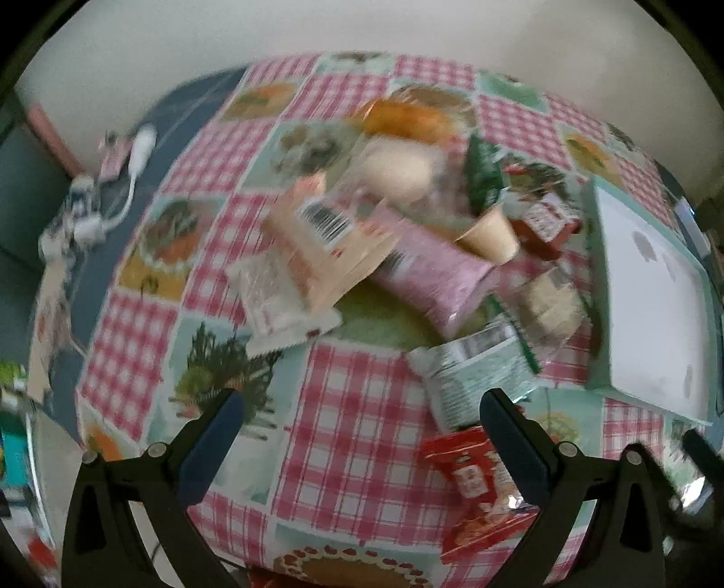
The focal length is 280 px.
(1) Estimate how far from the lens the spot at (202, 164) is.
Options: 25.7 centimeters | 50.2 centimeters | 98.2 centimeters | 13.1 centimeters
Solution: 25.7 centimeters
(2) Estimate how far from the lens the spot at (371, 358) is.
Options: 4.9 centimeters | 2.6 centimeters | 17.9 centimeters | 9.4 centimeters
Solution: 17.9 centimeters
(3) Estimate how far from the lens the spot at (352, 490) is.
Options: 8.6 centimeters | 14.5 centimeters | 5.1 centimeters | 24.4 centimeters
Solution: 14.5 centimeters
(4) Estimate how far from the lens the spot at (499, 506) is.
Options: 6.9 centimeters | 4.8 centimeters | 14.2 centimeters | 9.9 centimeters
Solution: 9.9 centimeters
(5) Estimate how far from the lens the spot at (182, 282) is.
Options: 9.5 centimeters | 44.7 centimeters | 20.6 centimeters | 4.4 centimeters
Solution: 20.6 centimeters
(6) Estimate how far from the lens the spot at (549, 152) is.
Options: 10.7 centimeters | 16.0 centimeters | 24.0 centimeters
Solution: 24.0 centimeters
